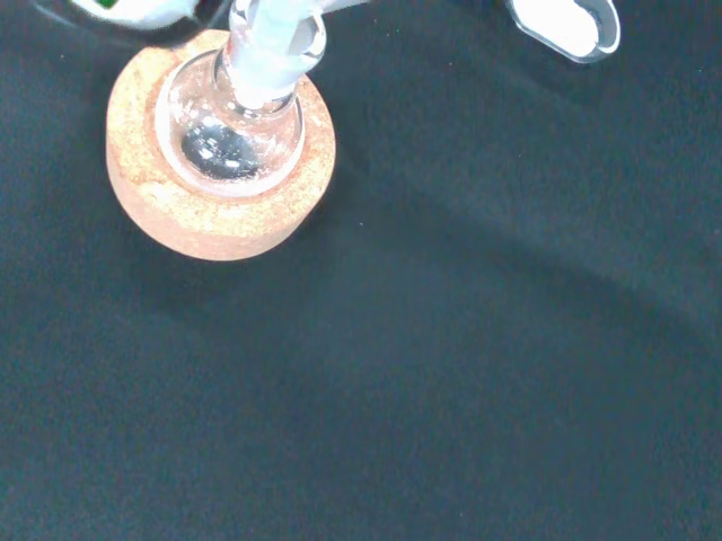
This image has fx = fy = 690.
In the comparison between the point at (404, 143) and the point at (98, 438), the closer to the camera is the point at (98, 438).
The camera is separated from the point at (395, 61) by 0.310 m.
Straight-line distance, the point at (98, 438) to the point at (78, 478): 0.013 m.
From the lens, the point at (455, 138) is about 0.311 m away.
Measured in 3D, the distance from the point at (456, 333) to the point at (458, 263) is 0.031 m.
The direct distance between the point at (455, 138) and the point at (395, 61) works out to 0.044 m.
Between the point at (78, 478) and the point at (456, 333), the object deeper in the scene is the point at (456, 333).
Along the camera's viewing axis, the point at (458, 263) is 0.296 m out.
